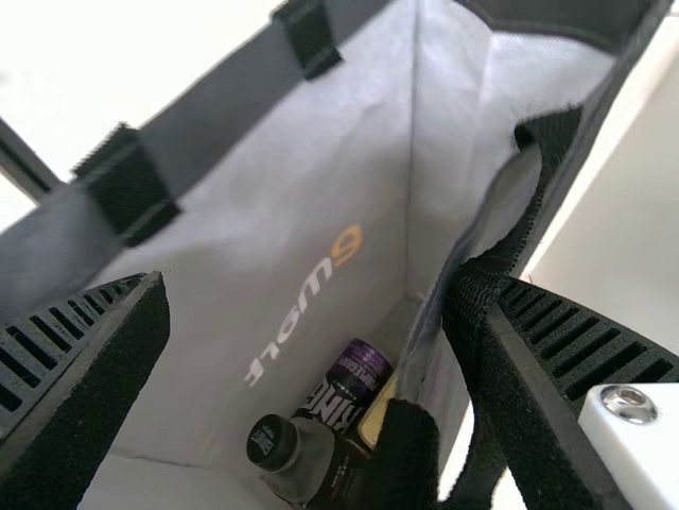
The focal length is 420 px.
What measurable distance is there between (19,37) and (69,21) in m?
0.04

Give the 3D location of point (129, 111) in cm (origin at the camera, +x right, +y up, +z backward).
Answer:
(-15.4, 10.5, -30.3)

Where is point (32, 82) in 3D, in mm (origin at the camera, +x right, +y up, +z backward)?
(-209, 116, -280)

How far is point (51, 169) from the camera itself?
1.133 ft

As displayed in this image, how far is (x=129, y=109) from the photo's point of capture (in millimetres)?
302

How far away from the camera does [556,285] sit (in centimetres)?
49.4

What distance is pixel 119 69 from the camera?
0.904 ft

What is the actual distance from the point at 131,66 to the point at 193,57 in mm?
43

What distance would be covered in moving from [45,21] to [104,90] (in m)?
0.05

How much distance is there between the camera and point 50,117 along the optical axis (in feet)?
1.00

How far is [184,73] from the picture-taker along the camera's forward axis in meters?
0.28

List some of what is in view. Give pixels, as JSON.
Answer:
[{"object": "black handle strap", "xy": [529, 203]}, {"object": "dark-capped bottle", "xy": [318, 465]}, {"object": "purple-topped can", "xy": [345, 394]}]

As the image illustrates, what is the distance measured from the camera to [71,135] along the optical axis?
12.57 inches

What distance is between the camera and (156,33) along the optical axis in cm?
25.7
